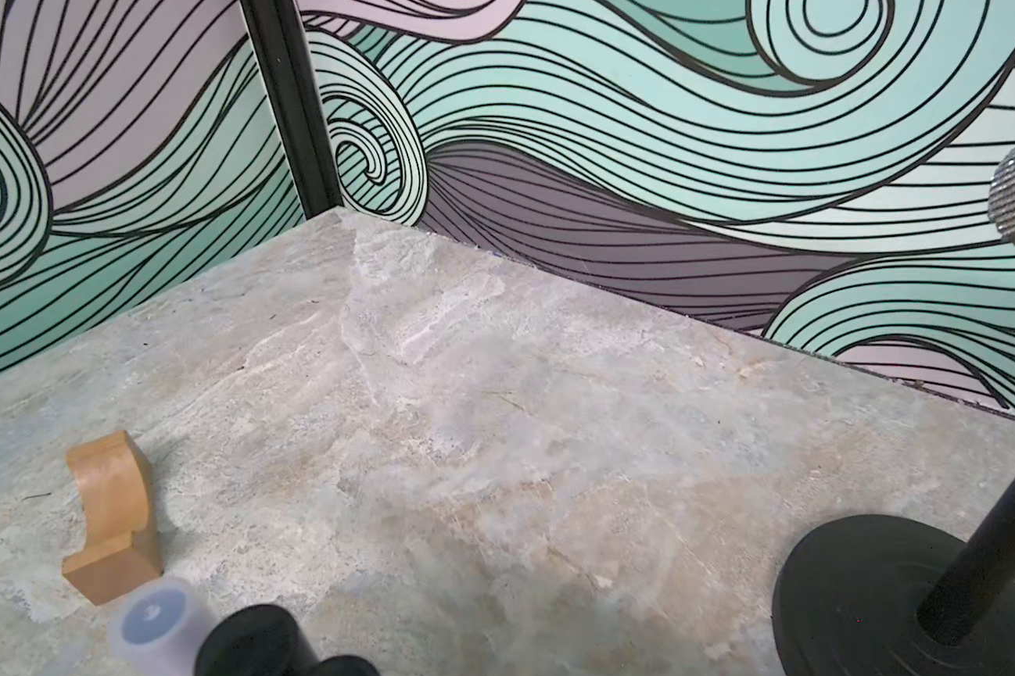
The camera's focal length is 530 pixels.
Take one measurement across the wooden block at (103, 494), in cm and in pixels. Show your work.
True size ≈ 6.9 cm
Edge pixels: (97, 439), (115, 597)
Size in the image = √((115 - 97)² + (597 - 439)²) = 159 px
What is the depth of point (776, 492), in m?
0.247
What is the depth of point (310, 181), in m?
0.480
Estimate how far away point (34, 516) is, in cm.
23.0
